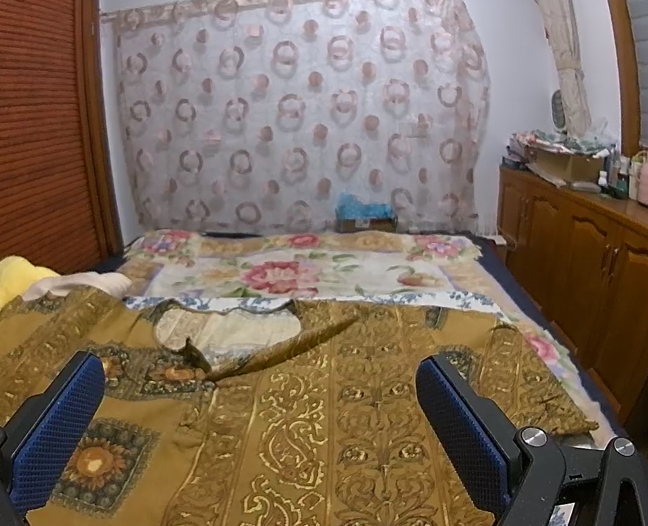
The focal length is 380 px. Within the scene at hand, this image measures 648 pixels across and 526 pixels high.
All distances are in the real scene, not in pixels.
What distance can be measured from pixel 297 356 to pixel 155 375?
15.0 centimetres

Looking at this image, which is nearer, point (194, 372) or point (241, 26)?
point (194, 372)

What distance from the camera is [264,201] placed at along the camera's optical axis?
2.200m

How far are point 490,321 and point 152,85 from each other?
2259 millimetres

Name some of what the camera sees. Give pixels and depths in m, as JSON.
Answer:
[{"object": "bed", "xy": [302, 270], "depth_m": 1.288}, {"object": "brown patterned shirt", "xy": [302, 452], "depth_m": 0.267}]

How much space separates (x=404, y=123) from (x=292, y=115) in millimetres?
649

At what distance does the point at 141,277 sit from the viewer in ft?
3.751

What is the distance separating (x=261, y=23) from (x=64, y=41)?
1.204 m

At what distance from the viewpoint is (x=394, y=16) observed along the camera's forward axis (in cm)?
178.6

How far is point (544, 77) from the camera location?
1870mm

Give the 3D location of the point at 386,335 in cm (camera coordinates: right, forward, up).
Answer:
(7.2, 41.9, -8.2)

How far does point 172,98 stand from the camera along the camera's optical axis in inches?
77.24

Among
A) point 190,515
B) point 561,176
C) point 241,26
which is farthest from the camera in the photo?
point 241,26

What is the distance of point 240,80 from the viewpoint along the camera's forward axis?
6.376 ft

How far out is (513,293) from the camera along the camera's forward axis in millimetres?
1090

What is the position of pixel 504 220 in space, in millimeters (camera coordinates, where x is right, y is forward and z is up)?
(1128, 2127, 245)

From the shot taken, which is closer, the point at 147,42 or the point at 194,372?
the point at 194,372

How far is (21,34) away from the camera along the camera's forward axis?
2.341 feet
